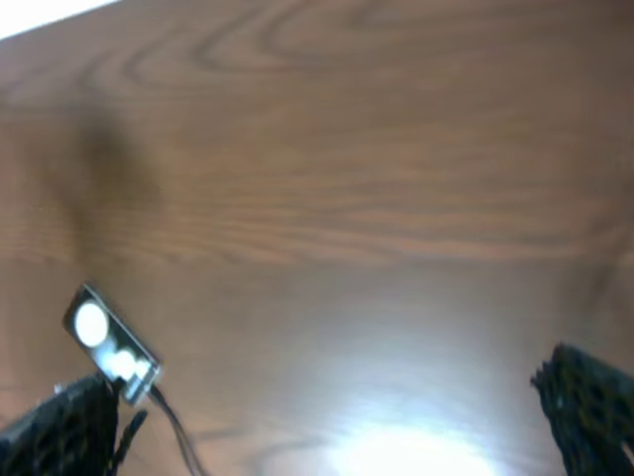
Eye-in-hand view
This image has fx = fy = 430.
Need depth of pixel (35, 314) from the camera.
61.2 centimetres
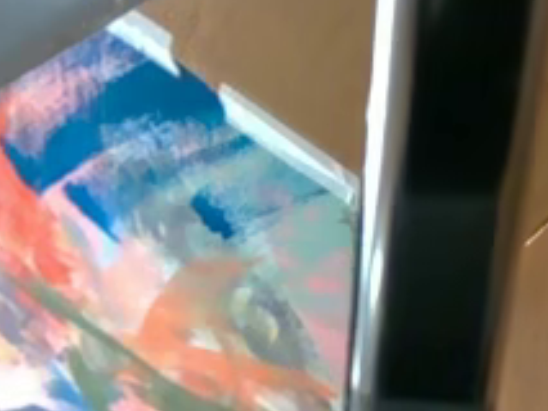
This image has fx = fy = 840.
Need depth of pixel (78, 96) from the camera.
93.3 centimetres
